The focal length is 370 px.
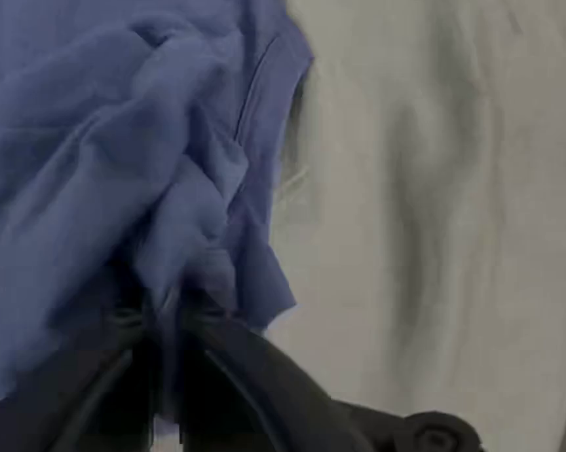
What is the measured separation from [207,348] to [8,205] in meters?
0.11

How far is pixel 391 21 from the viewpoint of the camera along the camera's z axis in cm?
18.5

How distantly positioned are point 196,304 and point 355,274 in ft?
0.23

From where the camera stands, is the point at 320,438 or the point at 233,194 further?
the point at 233,194

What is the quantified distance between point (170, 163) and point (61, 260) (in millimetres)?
51

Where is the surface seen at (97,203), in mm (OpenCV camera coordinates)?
(-60, -6, 111)

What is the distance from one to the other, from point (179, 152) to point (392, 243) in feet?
0.30

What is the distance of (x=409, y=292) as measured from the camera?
0.488 ft

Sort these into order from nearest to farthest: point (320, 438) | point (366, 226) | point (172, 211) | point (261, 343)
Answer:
point (320, 438) → point (261, 343) → point (172, 211) → point (366, 226)

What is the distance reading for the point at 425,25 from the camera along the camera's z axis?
18.9 centimetres

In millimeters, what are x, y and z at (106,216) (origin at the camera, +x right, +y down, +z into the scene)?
(-57, -2, 111)

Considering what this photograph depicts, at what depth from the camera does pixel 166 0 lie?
0.510ft

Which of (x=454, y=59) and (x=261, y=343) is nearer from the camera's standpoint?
(x=261, y=343)

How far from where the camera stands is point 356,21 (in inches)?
7.09

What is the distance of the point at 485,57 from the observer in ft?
0.63

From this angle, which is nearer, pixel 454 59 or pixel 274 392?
pixel 274 392

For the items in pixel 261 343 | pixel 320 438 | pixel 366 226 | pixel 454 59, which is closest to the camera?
pixel 320 438

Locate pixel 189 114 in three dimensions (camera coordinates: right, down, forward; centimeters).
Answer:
(-3.5, -4.3, 13.4)

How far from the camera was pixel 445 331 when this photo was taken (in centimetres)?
14.8

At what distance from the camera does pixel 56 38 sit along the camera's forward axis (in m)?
0.14

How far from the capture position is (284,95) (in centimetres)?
15.5

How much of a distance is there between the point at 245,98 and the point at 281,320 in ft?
0.29

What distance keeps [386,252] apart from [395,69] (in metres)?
0.09
